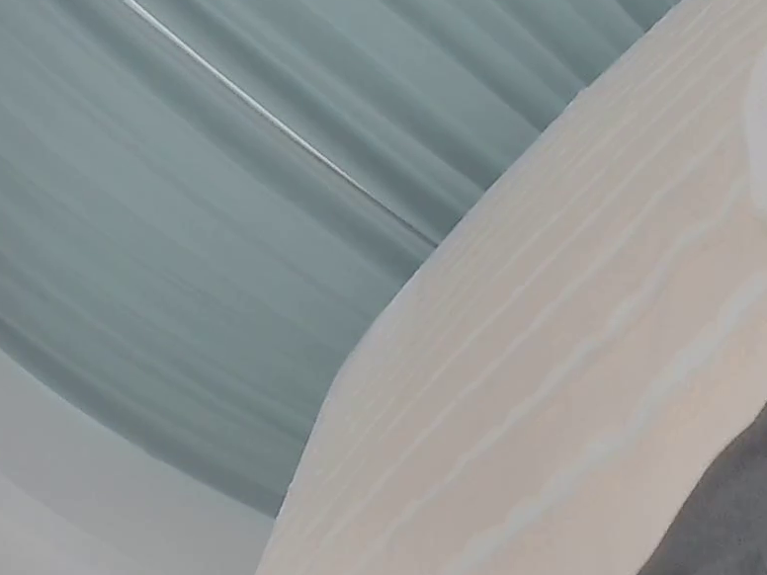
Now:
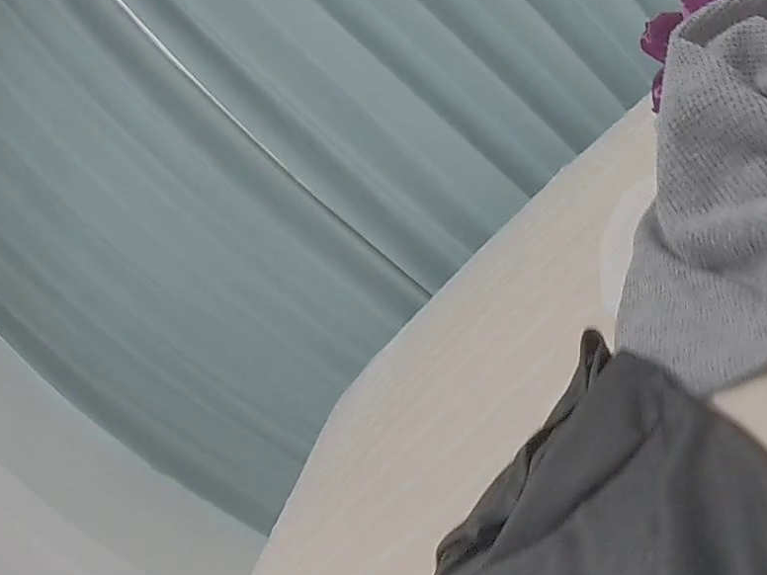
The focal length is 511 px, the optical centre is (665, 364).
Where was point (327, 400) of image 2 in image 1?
[331, 372]
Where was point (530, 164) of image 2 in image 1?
[544, 102]
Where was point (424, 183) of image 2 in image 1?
[424, 127]
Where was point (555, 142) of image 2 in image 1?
[570, 78]
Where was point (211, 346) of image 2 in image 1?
[203, 322]
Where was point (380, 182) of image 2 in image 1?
[375, 128]
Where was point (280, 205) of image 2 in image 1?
[266, 163]
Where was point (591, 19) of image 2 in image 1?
out of view
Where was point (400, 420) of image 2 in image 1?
[416, 394]
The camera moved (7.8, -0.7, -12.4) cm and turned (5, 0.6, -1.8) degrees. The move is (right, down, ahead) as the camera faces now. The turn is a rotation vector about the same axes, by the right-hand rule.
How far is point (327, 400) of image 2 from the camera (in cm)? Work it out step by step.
Same point in image 1: (331, 372)
Lens distortion: too large to triangulate
Depth by eye ~ 171.3 cm
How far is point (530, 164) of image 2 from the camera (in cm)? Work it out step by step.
Same point in image 1: (544, 102)
Lens distortion: too large to triangulate
Depth by eye ~ 137.4 cm
